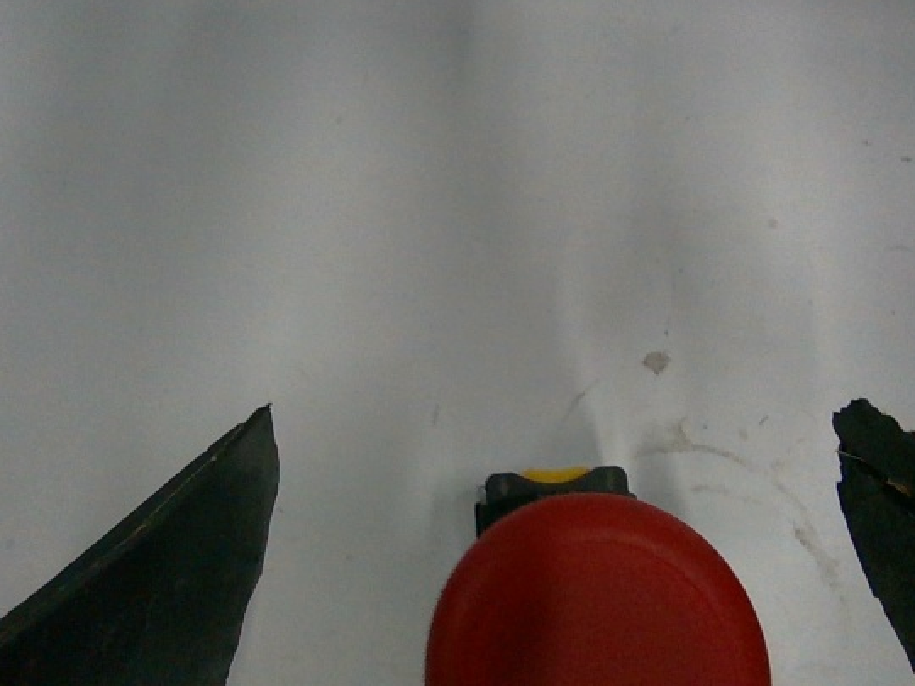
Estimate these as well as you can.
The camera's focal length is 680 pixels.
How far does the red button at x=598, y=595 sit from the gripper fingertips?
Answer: 2.8 centimeters, roughly.
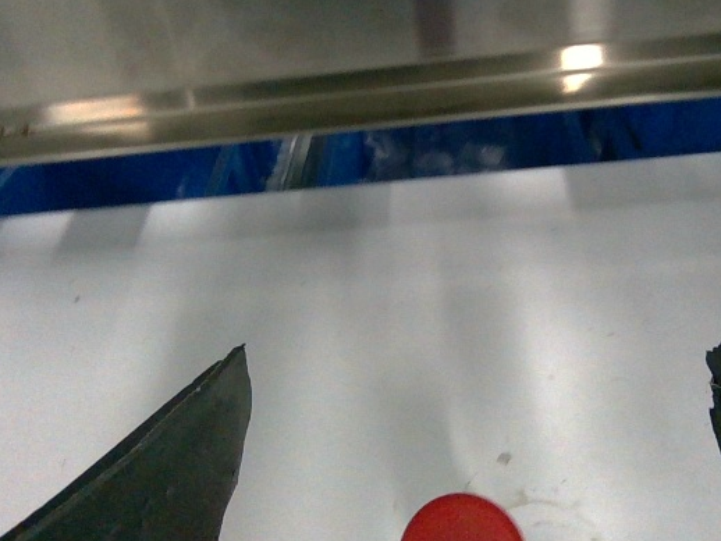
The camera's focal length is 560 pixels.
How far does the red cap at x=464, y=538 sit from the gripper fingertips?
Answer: 9.1 centimeters, roughly.
